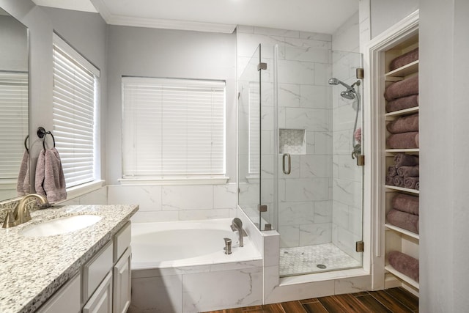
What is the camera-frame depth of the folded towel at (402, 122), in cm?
179.1
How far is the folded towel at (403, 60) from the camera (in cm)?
180.1
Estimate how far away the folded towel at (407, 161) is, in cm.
178.8
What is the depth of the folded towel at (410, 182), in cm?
170.6
